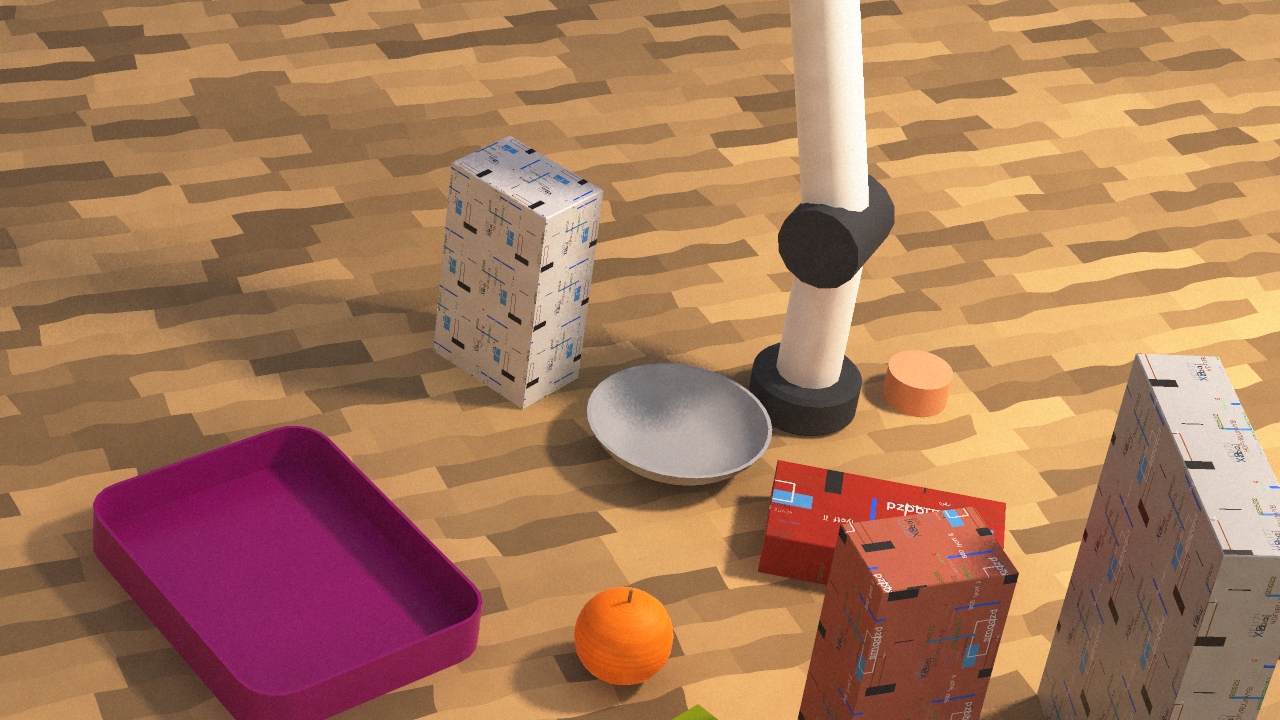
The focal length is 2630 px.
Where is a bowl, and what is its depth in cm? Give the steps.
Pixel: (679, 423)
Edges: (587, 411), (770, 437)
Size in the image = √((770 − 587)² + (437 − 411)²) = 185 px
Physical size ≈ 13.9 cm
Distance from the camera = focal length × physical size / size in the image = 2630 × 13.9 / 185 = 197.6 cm
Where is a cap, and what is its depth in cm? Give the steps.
Pixel: (917, 383)
Edges: (886, 376), (949, 391)
Size in the image = √((949 − 886)² + (391 − 376)²) = 65 px
Physical size ≈ 5.1 cm
Distance from the camera = focal length × physical size / size in the image = 2630 × 5.1 / 65 = 206.4 cm
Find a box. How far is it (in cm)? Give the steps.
Pixel: (516, 270)
Edges: (497, 392), (531, 148)
Size in the image = √((531 − 497)² + (392 − 148)²) = 246 px
Physical size ≈ 19.1 cm
Distance from the camera = focal length × physical size / size in the image = 2630 × 19.1 / 246 = 204.2 cm
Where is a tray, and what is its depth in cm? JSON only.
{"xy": [285, 576], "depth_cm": 181.3}
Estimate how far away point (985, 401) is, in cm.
208.9
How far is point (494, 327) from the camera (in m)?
1.989
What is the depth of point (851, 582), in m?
1.657
